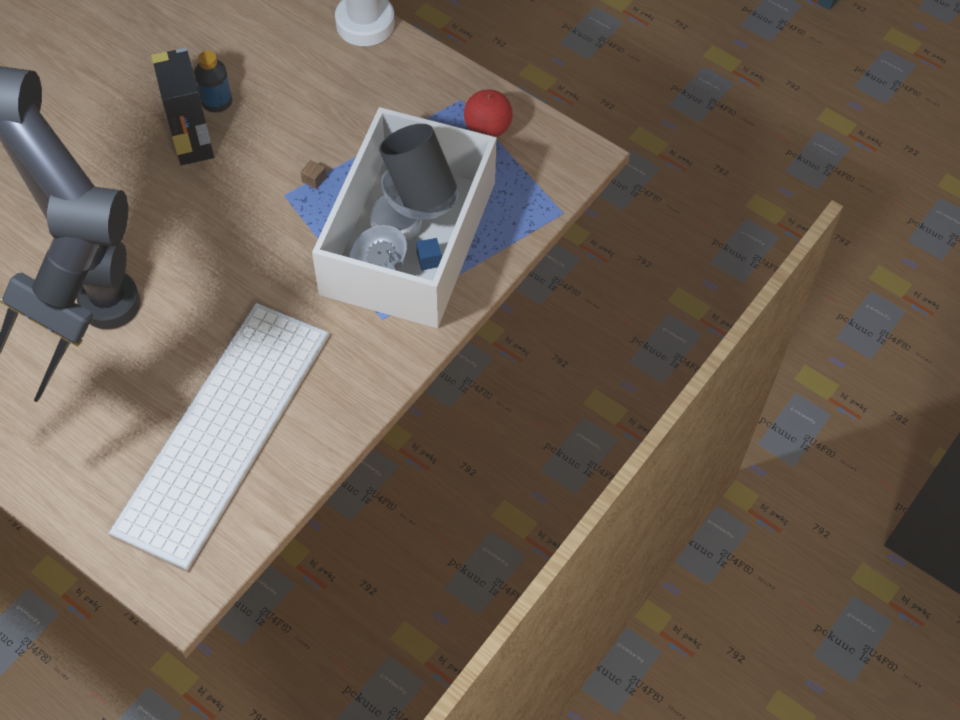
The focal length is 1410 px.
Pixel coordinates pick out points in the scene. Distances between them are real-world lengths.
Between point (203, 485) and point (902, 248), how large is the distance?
194.1 cm

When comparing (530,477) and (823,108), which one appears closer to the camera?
(530,477)

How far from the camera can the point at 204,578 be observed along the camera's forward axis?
2011mm

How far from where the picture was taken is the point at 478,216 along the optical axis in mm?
2300

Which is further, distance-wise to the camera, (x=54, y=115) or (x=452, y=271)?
(x=54, y=115)

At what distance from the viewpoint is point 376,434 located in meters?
2.129

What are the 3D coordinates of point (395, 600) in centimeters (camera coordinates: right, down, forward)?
(-17.3, 49.2, 288.2)

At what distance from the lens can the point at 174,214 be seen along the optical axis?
2.328 meters

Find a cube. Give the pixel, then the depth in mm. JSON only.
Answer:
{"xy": [313, 174], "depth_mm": 2333}

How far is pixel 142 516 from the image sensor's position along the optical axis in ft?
6.692

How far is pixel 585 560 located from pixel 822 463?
1.210 m

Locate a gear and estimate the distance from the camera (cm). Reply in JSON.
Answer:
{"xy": [379, 253], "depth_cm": 226.2}

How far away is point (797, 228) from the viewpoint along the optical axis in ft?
11.011

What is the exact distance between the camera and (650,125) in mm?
3508

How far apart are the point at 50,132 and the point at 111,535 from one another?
0.613m

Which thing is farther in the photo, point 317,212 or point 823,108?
point 823,108

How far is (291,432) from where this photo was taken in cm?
212.9

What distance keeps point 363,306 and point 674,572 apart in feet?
3.420

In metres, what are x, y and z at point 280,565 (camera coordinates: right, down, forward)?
(-0.413, 0.426, 2.917)
